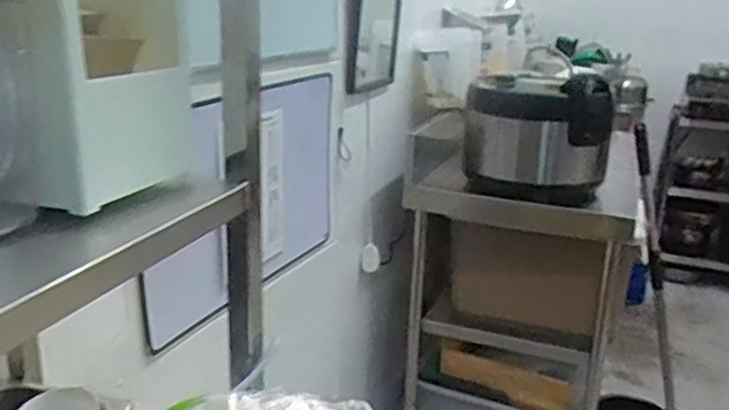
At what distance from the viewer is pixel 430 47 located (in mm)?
1806

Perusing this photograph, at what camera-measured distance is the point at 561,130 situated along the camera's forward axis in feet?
5.117

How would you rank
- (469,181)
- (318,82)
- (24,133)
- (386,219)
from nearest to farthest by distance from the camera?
(24,133) < (318,82) < (469,181) < (386,219)

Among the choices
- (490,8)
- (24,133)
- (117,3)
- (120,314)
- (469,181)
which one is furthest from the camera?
(490,8)

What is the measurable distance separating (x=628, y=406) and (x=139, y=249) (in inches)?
72.56

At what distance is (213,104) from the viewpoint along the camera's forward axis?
1.872 feet

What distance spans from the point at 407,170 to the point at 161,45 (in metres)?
1.265

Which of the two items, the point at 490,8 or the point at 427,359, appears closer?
the point at 427,359

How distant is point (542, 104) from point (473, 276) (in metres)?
0.552

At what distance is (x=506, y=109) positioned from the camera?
4.910 feet

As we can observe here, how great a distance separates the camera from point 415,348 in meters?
1.906

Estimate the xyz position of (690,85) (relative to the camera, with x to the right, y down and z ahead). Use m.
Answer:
(1.217, -0.445, 2.558)

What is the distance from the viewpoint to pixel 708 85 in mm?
2478

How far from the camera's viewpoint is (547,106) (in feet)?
4.874

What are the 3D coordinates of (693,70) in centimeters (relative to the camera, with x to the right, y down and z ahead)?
(115.3, -47.2, 240.2)

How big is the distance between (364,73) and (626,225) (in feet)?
2.653

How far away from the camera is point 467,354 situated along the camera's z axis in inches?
73.05

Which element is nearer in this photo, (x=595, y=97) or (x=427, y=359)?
(x=595, y=97)

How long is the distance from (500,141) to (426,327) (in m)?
0.571

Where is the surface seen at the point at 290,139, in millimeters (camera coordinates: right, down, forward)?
(-138, -123, 1277)

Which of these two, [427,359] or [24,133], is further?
[427,359]

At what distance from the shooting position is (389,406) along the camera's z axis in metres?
1.938

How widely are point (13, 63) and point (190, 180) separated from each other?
179 mm
